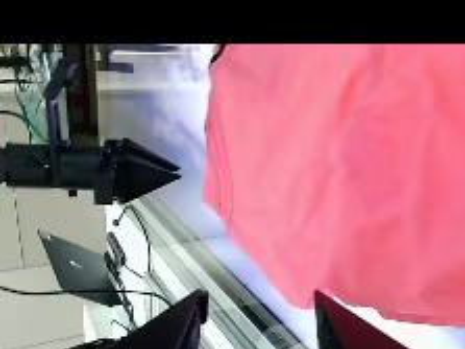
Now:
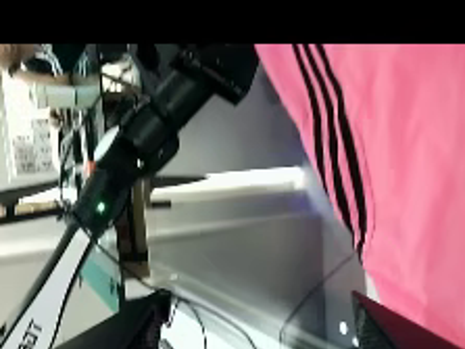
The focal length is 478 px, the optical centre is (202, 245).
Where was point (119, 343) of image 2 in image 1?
on the gripper
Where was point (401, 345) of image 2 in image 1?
on the gripper
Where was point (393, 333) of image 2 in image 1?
on the gripper
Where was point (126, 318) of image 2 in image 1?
on the gripper
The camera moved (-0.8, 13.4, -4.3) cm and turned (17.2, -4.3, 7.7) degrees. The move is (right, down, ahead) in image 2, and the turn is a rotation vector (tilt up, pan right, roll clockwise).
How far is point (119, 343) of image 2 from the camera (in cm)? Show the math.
In image 1: it moves with the camera, so can't triangulate
Depth: about 12.4 cm
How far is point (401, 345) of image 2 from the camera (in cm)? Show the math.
In image 1: it moves with the camera, so can't triangulate
Depth: about 12.4 cm
